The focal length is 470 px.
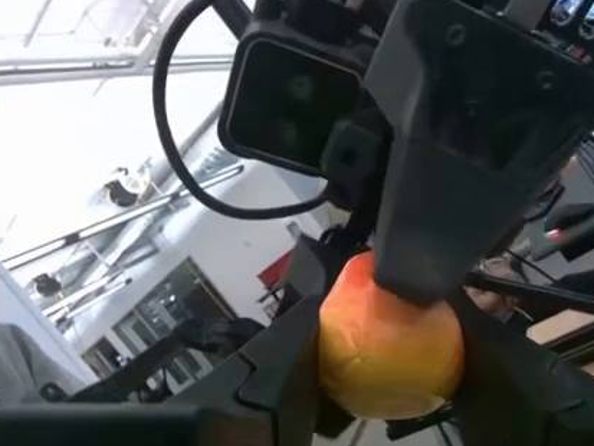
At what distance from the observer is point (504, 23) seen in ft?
0.36

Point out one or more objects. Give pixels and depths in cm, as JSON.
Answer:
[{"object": "orange-red fruit", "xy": [387, 338], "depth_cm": 7.9}]

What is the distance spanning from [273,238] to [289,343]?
6133mm

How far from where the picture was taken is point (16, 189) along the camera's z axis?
494.8 centimetres

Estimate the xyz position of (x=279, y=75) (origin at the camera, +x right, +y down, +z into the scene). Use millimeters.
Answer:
(-6, -55, 176)

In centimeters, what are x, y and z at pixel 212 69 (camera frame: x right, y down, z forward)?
(-87.5, -160.6, 507.0)

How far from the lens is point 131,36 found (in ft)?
14.51

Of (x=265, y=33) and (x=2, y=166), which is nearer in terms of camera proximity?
(x=265, y=33)

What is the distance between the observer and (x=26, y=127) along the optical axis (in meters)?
4.61

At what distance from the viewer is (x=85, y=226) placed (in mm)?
5926

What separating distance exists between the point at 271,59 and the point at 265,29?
0.034 feet

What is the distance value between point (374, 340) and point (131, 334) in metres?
6.75

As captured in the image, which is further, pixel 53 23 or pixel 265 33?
pixel 53 23

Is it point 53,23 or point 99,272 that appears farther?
point 99,272

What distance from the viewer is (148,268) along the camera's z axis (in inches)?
253.29

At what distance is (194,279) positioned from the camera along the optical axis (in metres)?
6.36

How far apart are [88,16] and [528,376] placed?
16.528ft

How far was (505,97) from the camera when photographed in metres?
0.11
